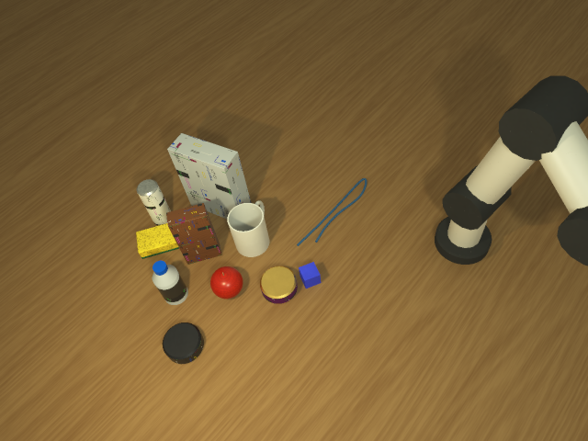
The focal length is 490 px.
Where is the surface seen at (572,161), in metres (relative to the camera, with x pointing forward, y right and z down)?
(0.747, 0.424, -0.090)

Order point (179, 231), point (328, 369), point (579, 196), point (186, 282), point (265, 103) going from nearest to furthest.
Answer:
point (579, 196) → point (328, 369) → point (179, 231) → point (186, 282) → point (265, 103)

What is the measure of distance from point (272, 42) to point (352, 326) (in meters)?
1.096

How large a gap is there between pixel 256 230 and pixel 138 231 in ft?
1.089

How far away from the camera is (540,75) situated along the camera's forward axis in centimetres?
150.1

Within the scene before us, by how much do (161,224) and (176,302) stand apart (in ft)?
0.789

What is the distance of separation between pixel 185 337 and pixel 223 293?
125 millimetres

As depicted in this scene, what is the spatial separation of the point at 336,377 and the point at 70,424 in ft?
1.832

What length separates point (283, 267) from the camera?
1144 millimetres

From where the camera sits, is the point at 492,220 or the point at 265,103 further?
the point at 265,103

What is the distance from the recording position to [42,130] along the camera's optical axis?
1566mm

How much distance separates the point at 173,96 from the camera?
5.270 ft

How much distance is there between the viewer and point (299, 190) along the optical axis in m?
1.322

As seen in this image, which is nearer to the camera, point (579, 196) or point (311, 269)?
point (579, 196)

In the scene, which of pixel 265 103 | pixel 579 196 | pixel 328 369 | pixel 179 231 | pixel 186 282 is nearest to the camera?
pixel 579 196

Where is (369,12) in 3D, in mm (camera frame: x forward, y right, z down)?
(1784, 275, -756)

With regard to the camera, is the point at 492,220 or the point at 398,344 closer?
the point at 398,344

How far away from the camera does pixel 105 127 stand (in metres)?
1.546

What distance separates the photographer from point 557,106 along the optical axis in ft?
2.456

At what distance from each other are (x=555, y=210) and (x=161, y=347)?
0.995 meters

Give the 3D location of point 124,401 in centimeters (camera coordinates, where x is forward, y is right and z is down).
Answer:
(102.9, -35.5, 38.0)

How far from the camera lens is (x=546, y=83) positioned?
787 mm

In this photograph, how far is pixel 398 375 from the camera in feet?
3.312
